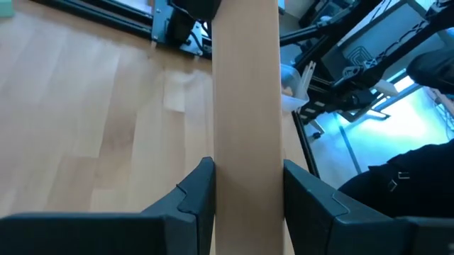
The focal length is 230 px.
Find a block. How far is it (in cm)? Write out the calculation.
Location: (247, 84)
Edges: (214, 128), (281, 126)
Size in pixels = sqrt((281 - 214)^2 + (128 - 126)^2) = 67 px
Actual size: about 3.0 cm
Distance = focal length * actual size / size in pixels = 230 * 3.0 / 67 = 10.3 cm
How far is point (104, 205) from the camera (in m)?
0.330
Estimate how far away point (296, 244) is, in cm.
8.4
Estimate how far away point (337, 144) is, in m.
2.310
